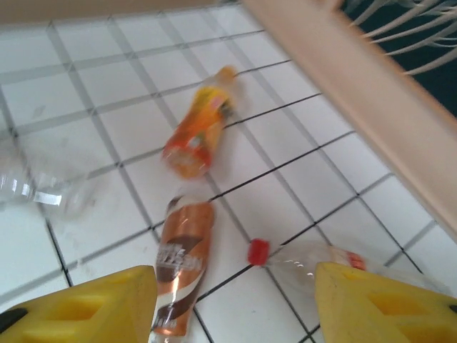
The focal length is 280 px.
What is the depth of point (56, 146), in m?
0.369
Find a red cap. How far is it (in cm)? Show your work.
Pixel: (259, 248)
Edges: (255, 264), (261, 239)
Size in the image = sqrt((261 - 255)^2 + (264 - 239)^2) = 26 px
Physical size ≈ 2.9 cm
Depth = focal length * physical size / size in the image = 280 * 2.9 / 26 = 31.2 cm
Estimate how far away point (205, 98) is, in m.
0.393
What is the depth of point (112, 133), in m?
0.399
